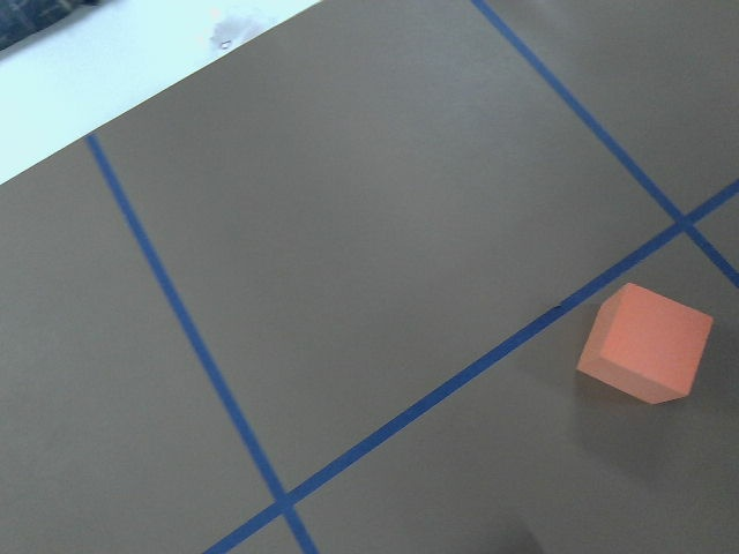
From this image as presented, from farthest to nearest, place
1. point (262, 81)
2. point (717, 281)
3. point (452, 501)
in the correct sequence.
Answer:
point (262, 81), point (717, 281), point (452, 501)

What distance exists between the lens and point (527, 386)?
0.432 m

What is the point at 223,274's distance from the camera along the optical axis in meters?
0.476

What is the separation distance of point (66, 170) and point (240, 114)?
0.177 metres

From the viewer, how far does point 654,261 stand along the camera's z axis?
456mm

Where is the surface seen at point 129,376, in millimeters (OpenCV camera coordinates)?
(-203, 83, 455)

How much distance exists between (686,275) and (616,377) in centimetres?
12.1

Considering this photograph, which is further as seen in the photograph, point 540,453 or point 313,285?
point 313,285

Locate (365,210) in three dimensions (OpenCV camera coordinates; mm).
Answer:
(-4, -62, 486)

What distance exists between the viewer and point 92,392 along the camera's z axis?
452 millimetres

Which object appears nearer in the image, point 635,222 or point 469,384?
point 469,384

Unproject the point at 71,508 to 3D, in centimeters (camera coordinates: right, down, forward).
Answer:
(-23.8, 18.3, 42.6)

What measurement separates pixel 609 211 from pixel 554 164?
2.51 inches

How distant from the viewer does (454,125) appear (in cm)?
50.6

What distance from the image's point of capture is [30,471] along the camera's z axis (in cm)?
43.6

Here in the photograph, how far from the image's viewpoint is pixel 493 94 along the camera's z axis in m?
0.514

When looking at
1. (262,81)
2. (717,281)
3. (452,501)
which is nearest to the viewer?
(452,501)

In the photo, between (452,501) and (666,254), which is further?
(666,254)

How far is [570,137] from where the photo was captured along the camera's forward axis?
0.495m

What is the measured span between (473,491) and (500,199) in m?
0.248

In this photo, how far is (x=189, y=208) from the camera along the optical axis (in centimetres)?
49.8

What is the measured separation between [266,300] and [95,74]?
0.353m

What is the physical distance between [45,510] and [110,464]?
2.38 inches
